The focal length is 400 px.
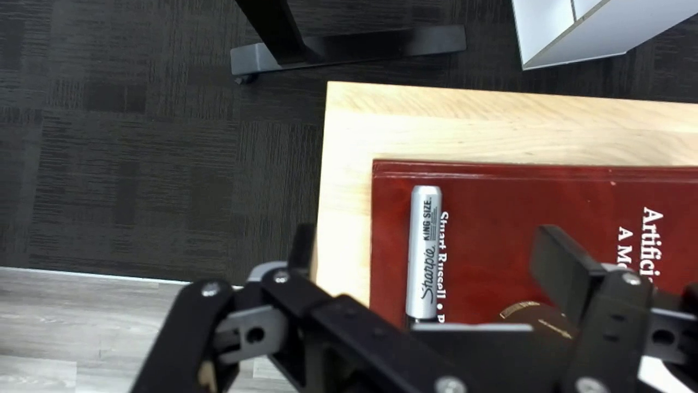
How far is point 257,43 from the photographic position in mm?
1193

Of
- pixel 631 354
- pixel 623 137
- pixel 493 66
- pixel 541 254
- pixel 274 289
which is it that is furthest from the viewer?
pixel 493 66

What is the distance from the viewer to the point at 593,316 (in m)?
0.091

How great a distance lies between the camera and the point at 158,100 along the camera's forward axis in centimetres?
120.3

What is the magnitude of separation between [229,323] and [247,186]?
3.710 ft

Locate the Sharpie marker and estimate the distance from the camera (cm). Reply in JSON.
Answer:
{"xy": [424, 251], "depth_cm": 27.7}

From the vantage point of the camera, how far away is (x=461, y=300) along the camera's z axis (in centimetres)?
28.9

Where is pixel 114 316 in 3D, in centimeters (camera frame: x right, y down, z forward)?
(-70.9, 35.6, 120.0)

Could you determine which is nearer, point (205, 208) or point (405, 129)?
point (405, 129)

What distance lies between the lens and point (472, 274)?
28.9 centimetres

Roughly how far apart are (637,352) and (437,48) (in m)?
1.169

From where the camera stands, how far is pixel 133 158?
3.956 ft

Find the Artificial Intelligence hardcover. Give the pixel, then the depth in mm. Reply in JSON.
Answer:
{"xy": [501, 229], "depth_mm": 287}

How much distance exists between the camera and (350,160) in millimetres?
330

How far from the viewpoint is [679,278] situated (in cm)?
28.6

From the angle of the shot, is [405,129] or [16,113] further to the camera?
[16,113]

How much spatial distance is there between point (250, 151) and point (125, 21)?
54.4cm

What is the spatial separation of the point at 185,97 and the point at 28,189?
1.816 ft

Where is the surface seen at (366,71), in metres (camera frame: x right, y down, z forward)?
(0.044, -0.376, 1.193)
